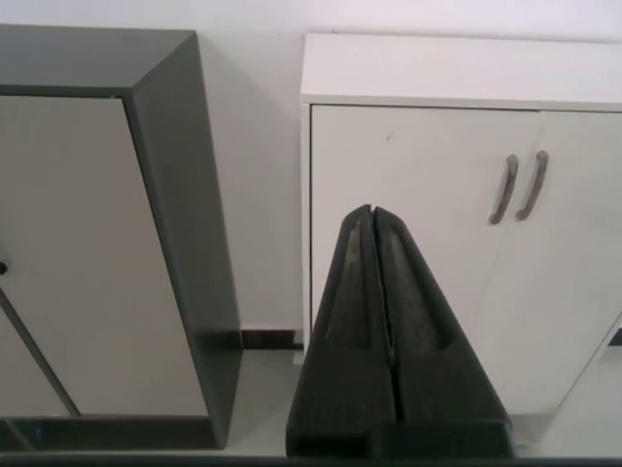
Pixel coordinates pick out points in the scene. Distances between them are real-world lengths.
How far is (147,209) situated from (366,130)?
0.966 feet

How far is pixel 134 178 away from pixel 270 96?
1.000 feet

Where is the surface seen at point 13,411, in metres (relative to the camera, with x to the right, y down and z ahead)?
(-0.548, 0.329, 0.810)

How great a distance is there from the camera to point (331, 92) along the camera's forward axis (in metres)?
0.46

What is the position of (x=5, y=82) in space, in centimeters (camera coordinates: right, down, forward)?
(-32.2, -16.0, 47.0)

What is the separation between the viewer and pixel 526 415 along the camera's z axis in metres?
0.83

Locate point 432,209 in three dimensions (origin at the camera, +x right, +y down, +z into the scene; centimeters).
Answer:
(15.4, -3.0, 53.0)

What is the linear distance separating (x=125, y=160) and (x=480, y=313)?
55.4 cm

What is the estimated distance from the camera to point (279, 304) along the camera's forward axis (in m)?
1.02

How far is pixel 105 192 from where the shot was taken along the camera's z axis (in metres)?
0.54

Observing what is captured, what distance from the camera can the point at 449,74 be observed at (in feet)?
1.69

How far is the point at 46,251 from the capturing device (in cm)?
59.2

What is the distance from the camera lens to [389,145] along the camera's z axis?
1.587 ft

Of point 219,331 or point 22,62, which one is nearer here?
point 22,62

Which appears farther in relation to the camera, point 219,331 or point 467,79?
point 219,331

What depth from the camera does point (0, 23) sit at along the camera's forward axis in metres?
0.68

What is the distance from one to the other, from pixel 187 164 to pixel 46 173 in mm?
187

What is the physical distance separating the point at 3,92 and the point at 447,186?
502 mm

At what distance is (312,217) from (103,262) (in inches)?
11.91

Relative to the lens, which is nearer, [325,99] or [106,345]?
[325,99]

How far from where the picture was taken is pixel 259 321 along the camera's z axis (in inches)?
41.82
